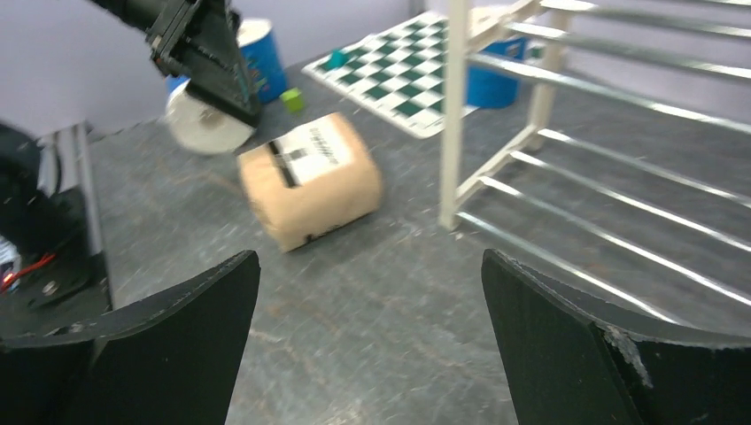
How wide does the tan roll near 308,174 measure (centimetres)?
around 12.2 centimetres
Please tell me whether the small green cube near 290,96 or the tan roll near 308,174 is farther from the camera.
the small green cube
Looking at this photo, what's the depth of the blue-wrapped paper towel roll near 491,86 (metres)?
around 0.527 metres
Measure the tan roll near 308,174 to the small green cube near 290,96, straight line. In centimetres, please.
around 29.0 centimetres
